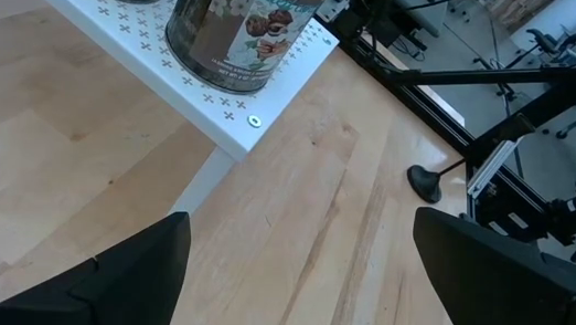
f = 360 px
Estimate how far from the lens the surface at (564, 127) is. About 199.9 in.
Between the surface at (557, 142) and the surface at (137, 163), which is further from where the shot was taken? I'd go with the surface at (557, 142).
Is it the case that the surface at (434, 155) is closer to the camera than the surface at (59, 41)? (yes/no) No.
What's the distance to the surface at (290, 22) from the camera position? The camera is 7.6 in from the surface at (290, 22).
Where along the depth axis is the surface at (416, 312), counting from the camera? 16.2 in.
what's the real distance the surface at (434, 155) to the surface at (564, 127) About 222.5 in.
